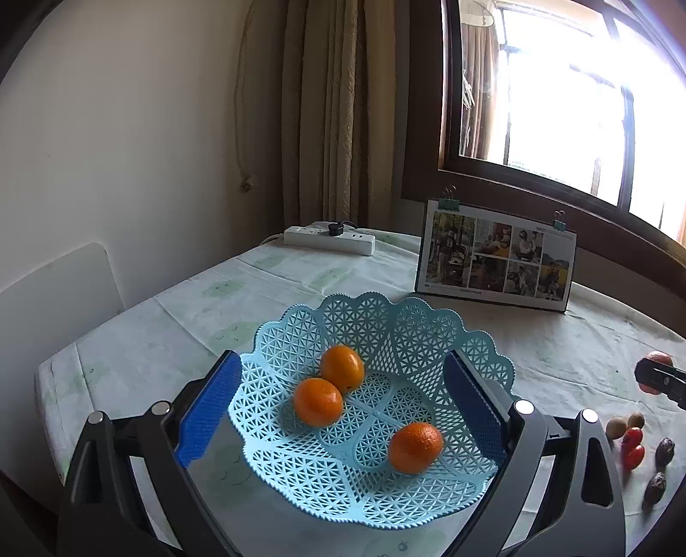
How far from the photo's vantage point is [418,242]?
0.556 m

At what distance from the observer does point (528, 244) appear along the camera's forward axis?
340mm

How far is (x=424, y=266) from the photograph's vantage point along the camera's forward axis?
1.244ft

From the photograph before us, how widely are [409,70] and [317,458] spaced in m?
0.973

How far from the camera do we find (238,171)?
2.365ft

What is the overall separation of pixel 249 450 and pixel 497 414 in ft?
0.422

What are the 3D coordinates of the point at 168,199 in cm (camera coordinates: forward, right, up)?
(55.9, -44.8, 21.1)

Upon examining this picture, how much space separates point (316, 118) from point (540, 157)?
82.0 centimetres

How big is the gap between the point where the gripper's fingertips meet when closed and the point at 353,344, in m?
0.132

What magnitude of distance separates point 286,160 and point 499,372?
32.39 inches

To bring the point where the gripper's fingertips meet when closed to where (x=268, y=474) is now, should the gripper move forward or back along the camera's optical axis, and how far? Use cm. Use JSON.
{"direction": "back", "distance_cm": 1.9}

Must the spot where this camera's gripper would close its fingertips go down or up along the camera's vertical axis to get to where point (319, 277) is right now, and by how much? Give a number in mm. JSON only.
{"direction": "up", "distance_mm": 39}

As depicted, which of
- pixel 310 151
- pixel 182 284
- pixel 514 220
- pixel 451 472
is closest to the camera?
pixel 451 472

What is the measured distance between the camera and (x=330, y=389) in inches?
7.37

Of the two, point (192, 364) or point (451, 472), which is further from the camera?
point (192, 364)

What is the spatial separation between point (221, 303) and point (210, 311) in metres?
0.022

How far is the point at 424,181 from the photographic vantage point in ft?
2.579

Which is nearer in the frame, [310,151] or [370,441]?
[370,441]

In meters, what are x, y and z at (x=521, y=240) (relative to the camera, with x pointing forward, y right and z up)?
(0.342, 0.286, 0.064)

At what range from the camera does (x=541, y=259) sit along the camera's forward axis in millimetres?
339

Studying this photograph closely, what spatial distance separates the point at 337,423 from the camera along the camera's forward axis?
0.623 ft

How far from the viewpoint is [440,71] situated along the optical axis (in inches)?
23.16

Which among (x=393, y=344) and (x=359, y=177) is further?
(x=359, y=177)

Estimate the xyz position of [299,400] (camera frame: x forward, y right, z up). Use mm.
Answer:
(180, -31, -90)

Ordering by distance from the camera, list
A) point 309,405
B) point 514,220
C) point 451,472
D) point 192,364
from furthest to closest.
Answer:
point 514,220 → point 192,364 → point 309,405 → point 451,472

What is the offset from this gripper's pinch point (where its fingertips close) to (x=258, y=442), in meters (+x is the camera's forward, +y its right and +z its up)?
(0.007, -0.051, -0.067)

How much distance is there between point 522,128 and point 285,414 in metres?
1.111
